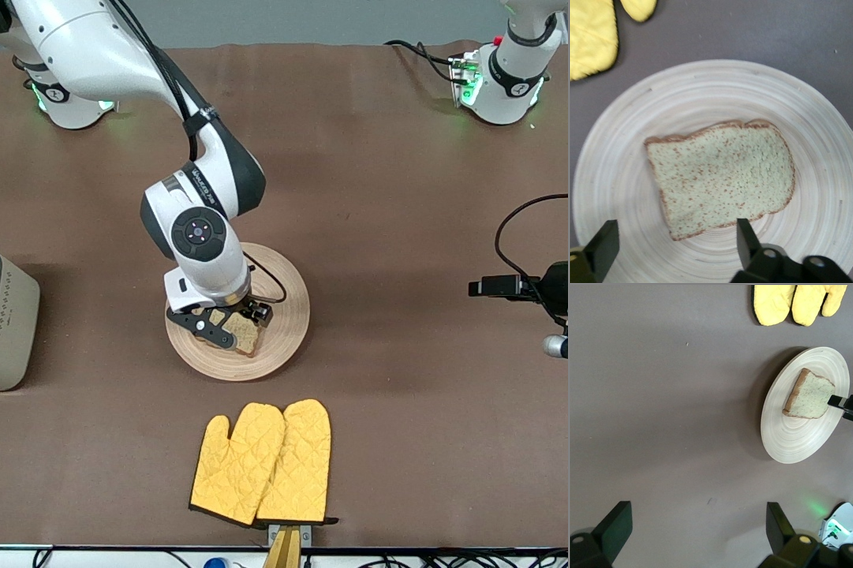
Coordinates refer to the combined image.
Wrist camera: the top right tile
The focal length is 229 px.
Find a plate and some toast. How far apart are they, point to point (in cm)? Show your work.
Plate: at (621, 177), depth ≈ 24.0 cm
Toast: at (724, 177), depth ≈ 23.6 cm
Difference across the image ≈ 10.7 cm
Depth difference = 24.0 − 23.6 = 0.4 cm
Total distance = √(difference across the image² + depth difference²) = √(10.7² + 0.4²) = 10.7 cm
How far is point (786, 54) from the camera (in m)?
0.25
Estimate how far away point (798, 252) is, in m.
0.25
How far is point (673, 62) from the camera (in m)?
0.25
